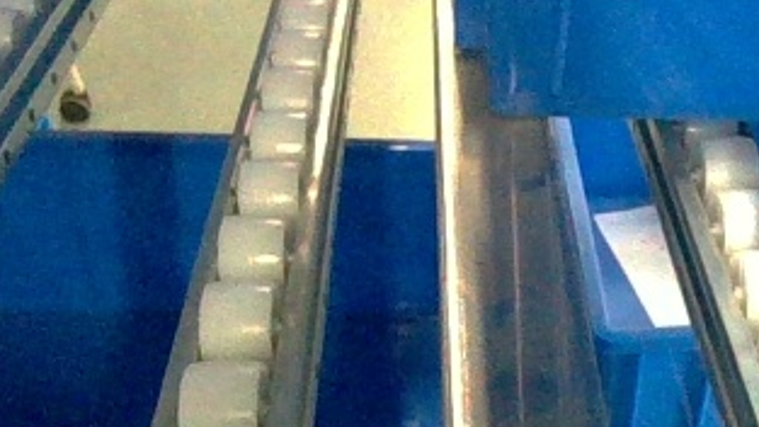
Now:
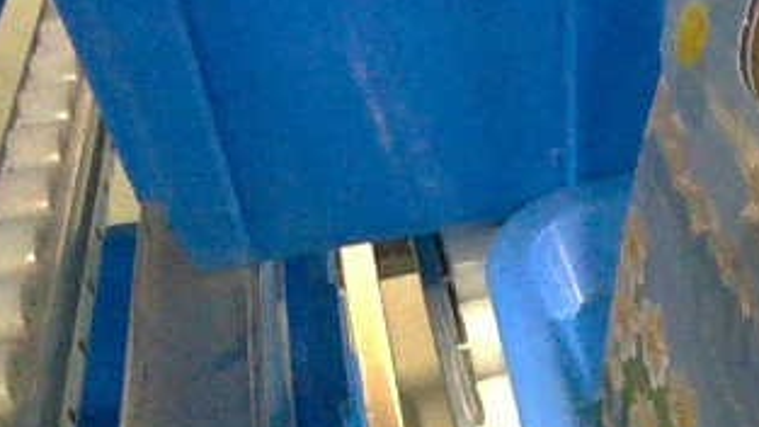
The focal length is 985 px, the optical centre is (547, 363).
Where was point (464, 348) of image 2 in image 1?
[716, 229]
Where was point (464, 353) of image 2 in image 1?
[716, 233]
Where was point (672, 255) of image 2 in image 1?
out of view
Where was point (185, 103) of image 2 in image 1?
out of view
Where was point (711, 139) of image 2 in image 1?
out of view
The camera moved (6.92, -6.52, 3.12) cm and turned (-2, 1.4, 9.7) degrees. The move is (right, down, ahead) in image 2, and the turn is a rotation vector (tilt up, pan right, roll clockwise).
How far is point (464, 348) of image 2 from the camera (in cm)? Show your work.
Match in image 1: (716, 229)
Lens distortion: small
Without the rotation = (716, 229) rotated by (2, -1.4, -9.7) degrees = (664, 170)
Disparity in x = 664 - 464 = 200 px
Pixels from centre = 664 - 547 = 117 px
Depth = (focal length * move right - pixels from centre * move ahead) / disparity = (985 * 6.92 - 117 * 3.12) / 200 = (6816.2 - 365.04) / 200 = 6451.16 / 200 = 32.3 cm
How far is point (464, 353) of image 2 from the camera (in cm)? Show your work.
Match in image 1: (716, 233)
Lens distortion: small
Without the rotation = (716, 233) rotated by (2, -1.4, -9.7) degrees = (665, 174)
Disparity in x = 665 - 464 = 201 px
Pixels from centre = 665 - 547 = 118 px
Depth = (focal length * move right - pixels from centre * move ahead) / disparity = (985 * 6.92 - 118 * 3.12) / 201 = (6816.2 - 368.16) / 201 = 6448.04 / 201 = 32.1 cm
